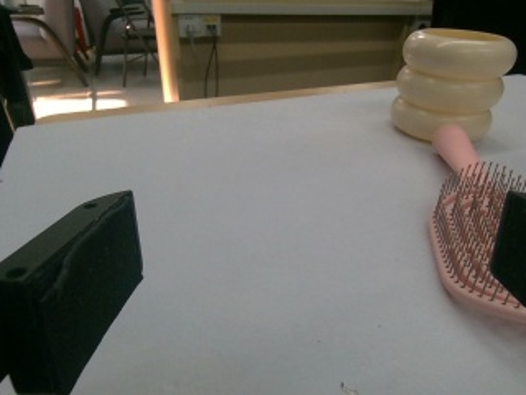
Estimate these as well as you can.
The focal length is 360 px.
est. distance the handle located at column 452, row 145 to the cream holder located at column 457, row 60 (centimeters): 8
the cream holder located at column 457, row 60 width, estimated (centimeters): 10
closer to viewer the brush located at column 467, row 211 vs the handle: brush
